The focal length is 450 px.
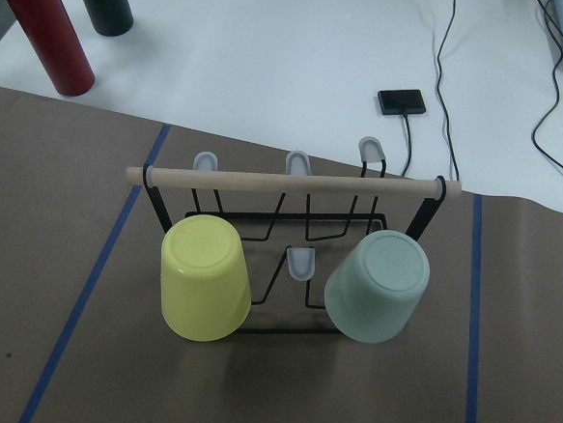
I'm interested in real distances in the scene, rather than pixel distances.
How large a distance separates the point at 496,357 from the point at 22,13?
71.0cm

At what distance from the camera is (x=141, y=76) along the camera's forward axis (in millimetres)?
763

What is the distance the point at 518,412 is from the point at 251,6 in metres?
0.787

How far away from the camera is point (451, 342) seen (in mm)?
459

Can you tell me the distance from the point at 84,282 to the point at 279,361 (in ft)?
0.728

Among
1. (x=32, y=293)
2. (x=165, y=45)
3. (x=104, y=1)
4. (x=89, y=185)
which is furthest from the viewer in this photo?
(x=165, y=45)

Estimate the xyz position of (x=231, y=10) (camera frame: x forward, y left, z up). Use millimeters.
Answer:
(854, 95, 382)

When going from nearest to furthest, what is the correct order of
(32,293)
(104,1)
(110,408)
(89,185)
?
(110,408) < (32,293) < (89,185) < (104,1)

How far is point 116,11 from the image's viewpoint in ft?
2.539

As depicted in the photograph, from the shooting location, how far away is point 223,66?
0.783m

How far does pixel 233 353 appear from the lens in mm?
447

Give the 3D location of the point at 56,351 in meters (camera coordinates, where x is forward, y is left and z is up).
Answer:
(0.444, 0.221, -0.137)

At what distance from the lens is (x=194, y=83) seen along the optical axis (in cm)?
76.0

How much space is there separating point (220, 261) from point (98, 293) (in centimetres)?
21.8

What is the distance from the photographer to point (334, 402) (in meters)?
0.428

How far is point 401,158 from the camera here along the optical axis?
0.701m

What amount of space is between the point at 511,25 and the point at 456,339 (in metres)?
0.697

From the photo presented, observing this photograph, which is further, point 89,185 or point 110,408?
point 89,185

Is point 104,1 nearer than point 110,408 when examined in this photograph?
No

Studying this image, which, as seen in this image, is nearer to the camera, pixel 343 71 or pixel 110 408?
pixel 110 408

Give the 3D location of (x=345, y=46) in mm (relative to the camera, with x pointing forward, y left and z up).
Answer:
(819, -117, 301)

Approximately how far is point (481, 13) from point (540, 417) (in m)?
0.764

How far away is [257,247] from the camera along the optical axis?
1.634 feet
